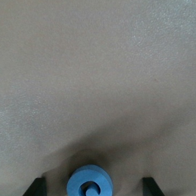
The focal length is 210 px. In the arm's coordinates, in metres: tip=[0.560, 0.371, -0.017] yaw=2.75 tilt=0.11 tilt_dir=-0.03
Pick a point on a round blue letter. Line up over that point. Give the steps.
Round blue letter: pixel (90, 187)
Spot straight below the gripper: (94, 184)
Gap right in the picture ≈ 0.000 m
Gap up in the picture ≈ 0.005 m
Picture right, in the arm's axes = (cos(yaw), sin(yaw)) = (cos(2.75), sin(2.75)) = (-0.924, 0.382)
Picture up, in the arm's axes = (-sin(yaw), cos(yaw)) = (-0.382, -0.924)
Move = gap right × picture right + gap up × picture up = 0.000 × (-0.924, 0.382) + 0.005 × (-0.382, -0.924) = (-0.002, -0.005) m
New position = tip + move = (0.560, 0.371) + (-0.002, -0.005) = (0.558, 0.366) m
Distance to move = √((-0.002)² + (-0.005)²) = 0.005 m
Lined up before the move (within 0.02 m)? 0.005 < 0.02, so yes
